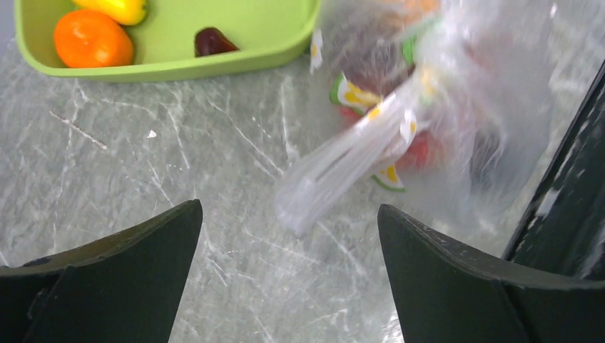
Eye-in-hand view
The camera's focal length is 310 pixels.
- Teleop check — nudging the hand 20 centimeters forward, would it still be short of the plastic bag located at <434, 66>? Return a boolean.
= false
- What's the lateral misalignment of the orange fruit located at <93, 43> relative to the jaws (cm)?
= 24.0 left
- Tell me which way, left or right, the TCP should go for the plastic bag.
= right
